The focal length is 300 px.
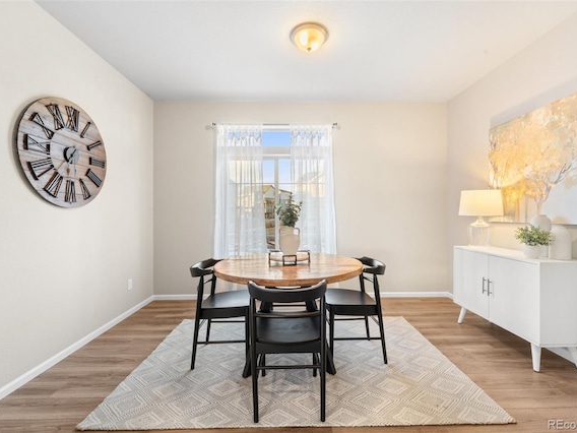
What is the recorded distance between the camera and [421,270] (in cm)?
424

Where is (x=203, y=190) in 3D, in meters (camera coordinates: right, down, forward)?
(-1.17, -0.36, 4.14)

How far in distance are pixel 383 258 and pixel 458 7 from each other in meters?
2.91

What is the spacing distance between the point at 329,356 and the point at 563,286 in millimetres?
1765

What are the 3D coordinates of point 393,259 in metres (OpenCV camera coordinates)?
(1.47, 0.61, 4.22)

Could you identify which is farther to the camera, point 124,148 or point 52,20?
point 124,148

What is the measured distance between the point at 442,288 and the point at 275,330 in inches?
129

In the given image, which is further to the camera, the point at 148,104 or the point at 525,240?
the point at 148,104

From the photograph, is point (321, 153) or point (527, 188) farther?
point (321, 153)

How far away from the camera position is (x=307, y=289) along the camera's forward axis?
1659 mm

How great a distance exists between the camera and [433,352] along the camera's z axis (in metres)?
2.54

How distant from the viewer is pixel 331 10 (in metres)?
2.28

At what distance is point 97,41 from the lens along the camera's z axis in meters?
2.70

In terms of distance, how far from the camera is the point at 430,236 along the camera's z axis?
424 centimetres

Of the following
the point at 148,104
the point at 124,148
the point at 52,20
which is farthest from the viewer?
the point at 148,104

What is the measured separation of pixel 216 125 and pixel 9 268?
2764 millimetres

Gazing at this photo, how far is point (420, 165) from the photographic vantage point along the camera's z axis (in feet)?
13.8

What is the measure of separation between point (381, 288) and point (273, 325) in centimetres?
269

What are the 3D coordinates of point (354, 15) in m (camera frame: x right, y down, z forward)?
(0.51, -1.55, 2.33)

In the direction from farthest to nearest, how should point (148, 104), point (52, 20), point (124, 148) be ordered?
point (148, 104)
point (124, 148)
point (52, 20)

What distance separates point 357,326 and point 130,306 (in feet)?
8.55

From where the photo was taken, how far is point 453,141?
408cm

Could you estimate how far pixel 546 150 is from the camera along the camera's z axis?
2554 millimetres
